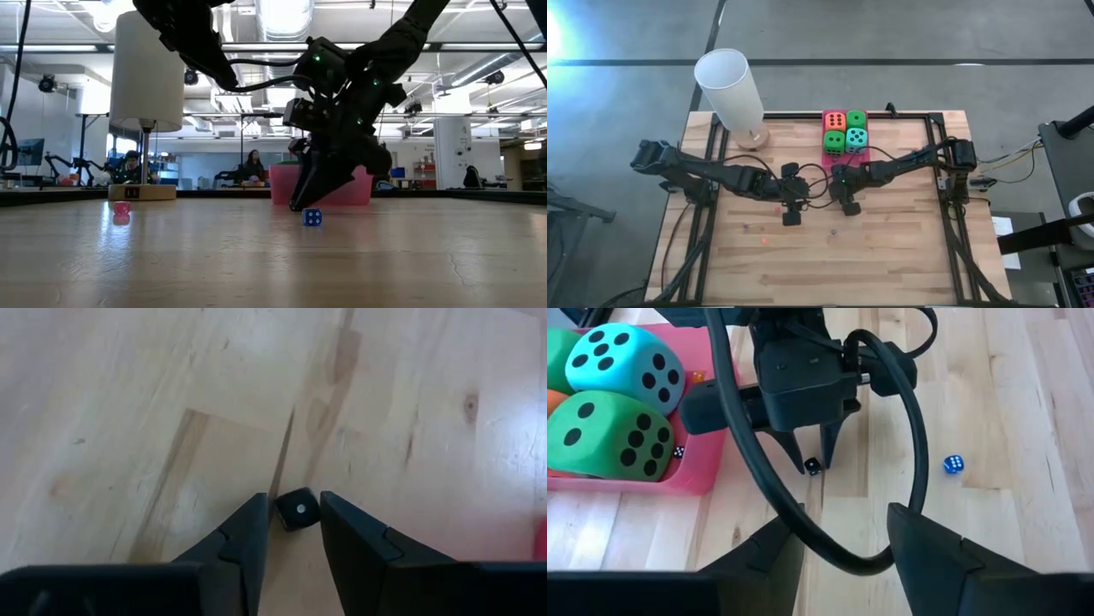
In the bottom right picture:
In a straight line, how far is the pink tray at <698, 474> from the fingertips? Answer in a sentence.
The separation between the fingertips and the pink tray at <698, 474> measures 20.1 centimetres.
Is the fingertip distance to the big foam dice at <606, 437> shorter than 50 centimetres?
yes
